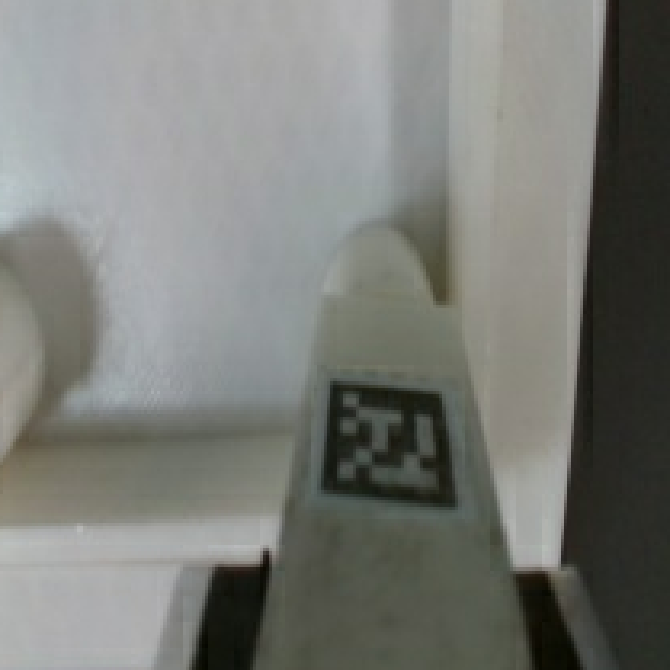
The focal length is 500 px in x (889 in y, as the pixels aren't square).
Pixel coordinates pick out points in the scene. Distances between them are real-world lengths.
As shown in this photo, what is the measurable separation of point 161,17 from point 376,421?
0.293 ft

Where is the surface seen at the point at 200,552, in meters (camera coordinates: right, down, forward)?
(-0.035, 0.032, 0.134)

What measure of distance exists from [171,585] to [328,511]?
0.08 metres

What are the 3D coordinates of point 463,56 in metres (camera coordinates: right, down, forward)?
(0.030, -0.036, 0.117)

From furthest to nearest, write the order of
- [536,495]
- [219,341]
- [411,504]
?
[219,341]
[536,495]
[411,504]

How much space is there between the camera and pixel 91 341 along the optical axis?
0.15m

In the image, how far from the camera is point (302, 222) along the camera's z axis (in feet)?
0.46

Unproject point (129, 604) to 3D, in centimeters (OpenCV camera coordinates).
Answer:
(-5.5, 4.1, 13.7)

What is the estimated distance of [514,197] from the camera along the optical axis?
0.360 feet

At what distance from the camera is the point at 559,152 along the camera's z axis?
0.11 metres

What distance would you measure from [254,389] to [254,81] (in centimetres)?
5.0

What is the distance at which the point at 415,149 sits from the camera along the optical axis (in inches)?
5.27

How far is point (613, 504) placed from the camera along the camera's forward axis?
0.16 meters

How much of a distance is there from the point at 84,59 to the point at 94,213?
0.076 feet

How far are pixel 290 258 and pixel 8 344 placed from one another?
0.08m

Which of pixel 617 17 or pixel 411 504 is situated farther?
pixel 617 17

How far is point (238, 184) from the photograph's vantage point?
13.8cm

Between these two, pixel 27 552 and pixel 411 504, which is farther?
pixel 27 552

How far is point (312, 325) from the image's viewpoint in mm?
146

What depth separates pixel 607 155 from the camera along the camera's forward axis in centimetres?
13.4

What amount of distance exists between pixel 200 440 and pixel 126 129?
5.4 centimetres

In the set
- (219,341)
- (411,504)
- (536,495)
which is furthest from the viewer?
(219,341)

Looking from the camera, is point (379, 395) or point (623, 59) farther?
point (623, 59)
